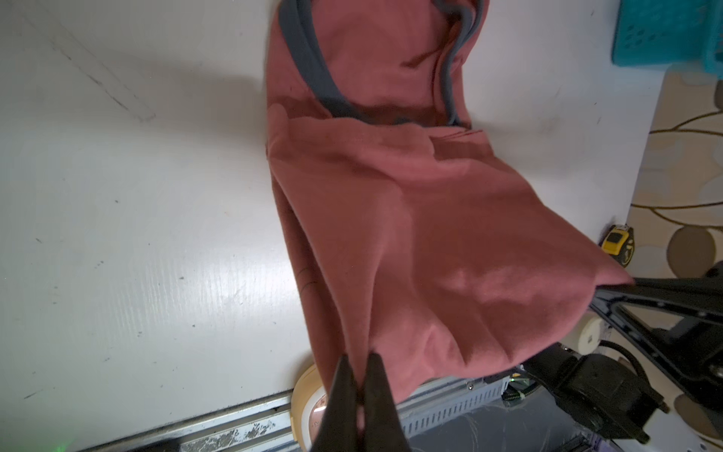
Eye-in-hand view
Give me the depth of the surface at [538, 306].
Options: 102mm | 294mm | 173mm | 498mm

173mm

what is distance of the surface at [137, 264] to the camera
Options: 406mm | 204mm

204mm

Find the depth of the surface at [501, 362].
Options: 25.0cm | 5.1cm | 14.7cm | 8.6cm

14.7cm

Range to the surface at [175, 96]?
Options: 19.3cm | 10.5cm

19.3cm

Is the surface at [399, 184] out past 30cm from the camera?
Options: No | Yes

No

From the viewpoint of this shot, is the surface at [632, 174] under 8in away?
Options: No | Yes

No

